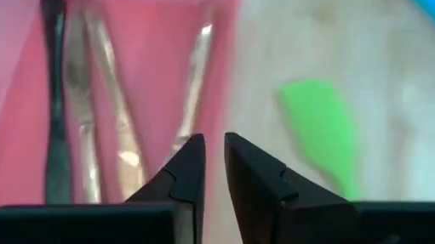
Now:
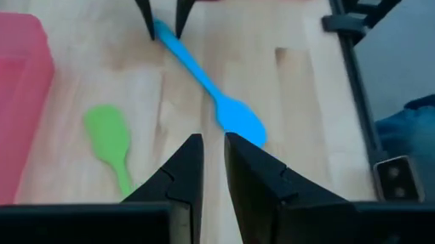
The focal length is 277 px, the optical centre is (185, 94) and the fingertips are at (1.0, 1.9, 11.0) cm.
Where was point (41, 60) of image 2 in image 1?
[228, 6]
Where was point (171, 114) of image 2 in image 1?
[417, 102]
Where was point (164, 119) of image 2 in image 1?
[407, 110]
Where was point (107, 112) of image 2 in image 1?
[312, 91]
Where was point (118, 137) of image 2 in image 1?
[336, 130]
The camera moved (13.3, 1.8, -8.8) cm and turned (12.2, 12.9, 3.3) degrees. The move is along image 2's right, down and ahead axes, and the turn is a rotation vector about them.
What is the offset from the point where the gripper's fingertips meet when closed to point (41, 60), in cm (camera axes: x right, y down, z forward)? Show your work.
In image 1: (228, 6)
Lens distortion: small
Corrected for the turn = (228, 6) rotated by (-12.2, -12.9, -3.3) degrees = (161, 68)
Disparity in x = 161 - 41 = 120 px
Pixels from centre = 161 - 185 = -24 px
Depth = (focal length * move right - pixels from centre * move ahead) / disparity = (277 * 13.3 - (-24) * (-8.8)) / 120 = (3684.1 - 211.2) / 120 = 3472.9 / 120 = 28.9 cm
Right of the camera ≈ -15.2 cm
Down from the camera ≈ -3.6 cm
From the fingertips = (right, down, depth) - fingertips = (-15.2, -3.6, 28.9) - (1.0, 1.9, 11.0) = (-16.2, -5.5, 17.9) cm
Would the fingertips close on that exact spot? no
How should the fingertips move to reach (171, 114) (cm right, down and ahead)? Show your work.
In image 1: (417, 102)
Lens distortion: small
Corrected for the turn = (417, 102) rotated by (-12.2, -12.9, -3.3) degrees = (332, 147)
Disparity in x = 332 - 171 = 161 px
Pixels from centre = 332 - 185 = 147 px
Depth = (focal length * move right - pixels from centre * move ahead) / disparity = (277 * 13.3 - 147 * (-8.8)) / 161 = (3684.1 - (-1293.6)) / 161 = 4977.7 / 161 = 30.9 cm
Right of the camera = (x - centre x) * depth / focal length = (171 - 185) * 30.9 / 277 = -1.6 cm
Down from the camera = (y - centre y) * depth / focal length = (114 - 94) * 30.9 / 277 = 2.2 cm
From the fingertips = (right, down, depth) - fingertips = (-1.6, 2.2, 30.9) - (1.0, 1.9, 11.0) = (-2.6, 0.3, 19.9) cm
Would the fingertips close on that exact spot? no
